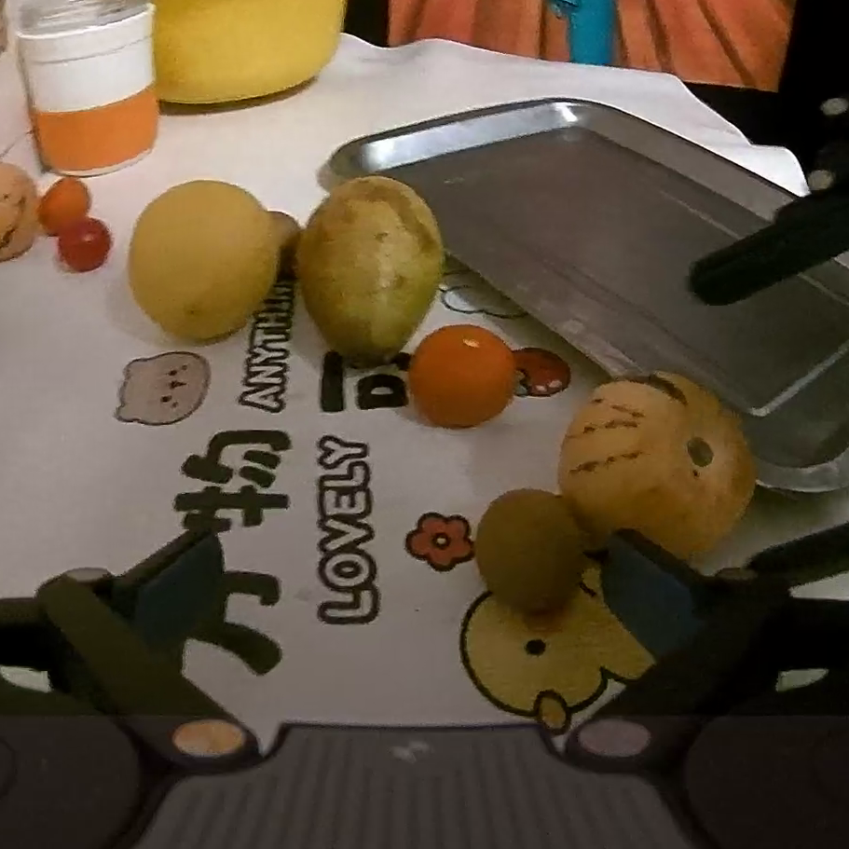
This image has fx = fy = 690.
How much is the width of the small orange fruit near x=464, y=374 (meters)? 0.034 meters.
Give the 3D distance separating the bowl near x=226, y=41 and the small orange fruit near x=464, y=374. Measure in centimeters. 32.8 centimeters.
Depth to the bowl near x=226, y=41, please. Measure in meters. 0.408 meters.
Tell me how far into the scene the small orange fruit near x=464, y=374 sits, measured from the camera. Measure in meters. 0.208 meters.
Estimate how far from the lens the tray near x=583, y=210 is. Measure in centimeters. 34.2 centimeters.
